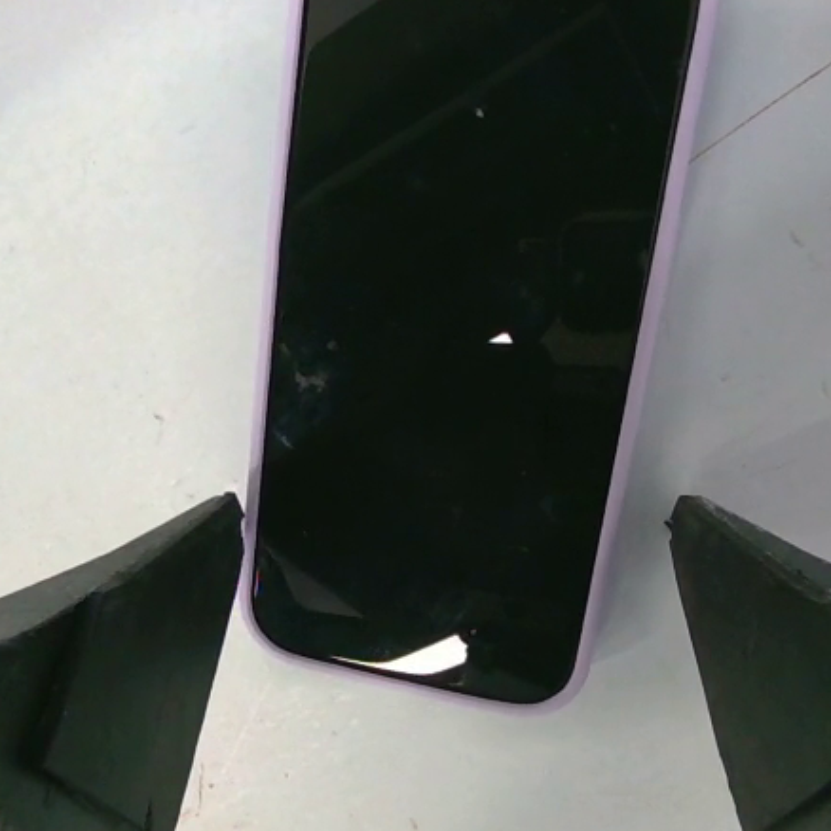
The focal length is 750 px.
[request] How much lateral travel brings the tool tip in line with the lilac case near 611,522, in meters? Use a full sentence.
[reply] The arm's lateral step to align the jaws with the lilac case near 611,522 is 0.031 meters right.
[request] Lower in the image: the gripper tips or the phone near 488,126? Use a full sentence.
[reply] The gripper tips are lower in the image.
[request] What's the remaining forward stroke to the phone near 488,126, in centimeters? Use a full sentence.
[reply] The fingertips would draw level with the phone near 488,126 after a forward move of 4.6 centimeters.
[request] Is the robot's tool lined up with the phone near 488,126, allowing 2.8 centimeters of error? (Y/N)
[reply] N
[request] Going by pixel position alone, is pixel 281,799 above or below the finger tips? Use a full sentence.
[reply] In the camera image, pixel 281,799 is below the finger tips.
